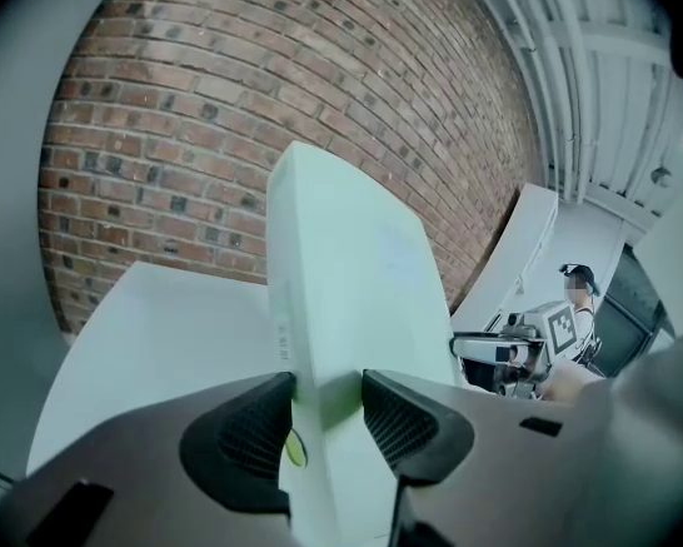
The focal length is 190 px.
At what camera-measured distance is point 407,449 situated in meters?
0.07

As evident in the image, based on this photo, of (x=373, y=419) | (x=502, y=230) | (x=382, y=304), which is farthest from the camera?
(x=502, y=230)

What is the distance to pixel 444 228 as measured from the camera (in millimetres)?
885

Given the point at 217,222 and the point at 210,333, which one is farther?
the point at 217,222

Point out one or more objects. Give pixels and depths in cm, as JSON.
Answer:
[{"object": "box", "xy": [347, 296], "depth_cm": 12.7}]

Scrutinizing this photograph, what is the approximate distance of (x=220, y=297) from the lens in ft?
1.36

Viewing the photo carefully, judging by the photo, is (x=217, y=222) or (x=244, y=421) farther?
(x=217, y=222)

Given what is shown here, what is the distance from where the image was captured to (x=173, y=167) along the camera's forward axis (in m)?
0.32

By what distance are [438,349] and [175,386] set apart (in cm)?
35.4

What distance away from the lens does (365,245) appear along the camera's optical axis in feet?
0.49

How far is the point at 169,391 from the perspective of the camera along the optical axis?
178 mm

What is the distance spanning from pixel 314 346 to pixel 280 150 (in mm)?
503

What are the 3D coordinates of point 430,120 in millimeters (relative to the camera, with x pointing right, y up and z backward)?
(337, 568, -562)

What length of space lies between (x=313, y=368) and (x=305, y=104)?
1.894 feet

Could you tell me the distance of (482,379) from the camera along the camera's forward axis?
22.5cm

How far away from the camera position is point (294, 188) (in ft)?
0.44

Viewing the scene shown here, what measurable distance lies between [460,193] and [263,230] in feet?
3.00

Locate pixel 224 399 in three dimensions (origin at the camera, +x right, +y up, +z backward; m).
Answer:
(-0.047, -0.052, -0.060)
